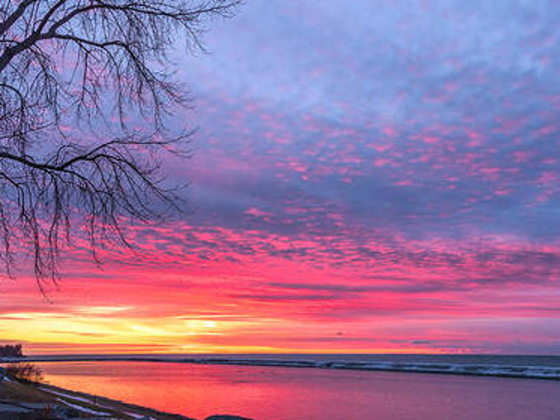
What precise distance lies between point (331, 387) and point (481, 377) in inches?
1038

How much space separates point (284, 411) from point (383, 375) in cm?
3792

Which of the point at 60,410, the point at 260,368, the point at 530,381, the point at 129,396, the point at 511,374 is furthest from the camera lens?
the point at 260,368

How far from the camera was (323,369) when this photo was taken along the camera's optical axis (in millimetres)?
75805

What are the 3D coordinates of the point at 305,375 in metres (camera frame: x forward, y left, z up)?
(54.77, -2.42, -16.18)

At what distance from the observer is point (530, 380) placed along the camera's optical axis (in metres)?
52.3

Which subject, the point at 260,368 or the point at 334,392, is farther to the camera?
the point at 260,368

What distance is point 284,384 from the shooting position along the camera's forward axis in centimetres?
3938

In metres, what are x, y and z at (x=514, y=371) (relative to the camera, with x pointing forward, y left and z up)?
(64.95, -26.26, -18.24)

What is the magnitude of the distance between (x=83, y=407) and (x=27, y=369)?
1161 centimetres

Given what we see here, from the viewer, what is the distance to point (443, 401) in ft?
91.4

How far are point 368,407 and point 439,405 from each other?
3457 millimetres

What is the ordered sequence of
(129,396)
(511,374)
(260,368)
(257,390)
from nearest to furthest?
(129,396), (257,390), (511,374), (260,368)

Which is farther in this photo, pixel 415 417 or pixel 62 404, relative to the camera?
pixel 415 417

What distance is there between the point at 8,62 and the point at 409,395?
26.8 m

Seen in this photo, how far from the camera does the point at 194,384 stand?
3613 centimetres

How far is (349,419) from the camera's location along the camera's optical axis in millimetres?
20308

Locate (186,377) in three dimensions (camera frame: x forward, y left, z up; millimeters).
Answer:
(45546, 7679, -13766)

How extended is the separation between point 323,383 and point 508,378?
2256 centimetres

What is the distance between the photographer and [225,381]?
135 feet

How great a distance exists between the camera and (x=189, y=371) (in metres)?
58.5

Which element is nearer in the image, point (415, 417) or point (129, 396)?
point (415, 417)

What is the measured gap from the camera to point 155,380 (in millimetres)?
40500
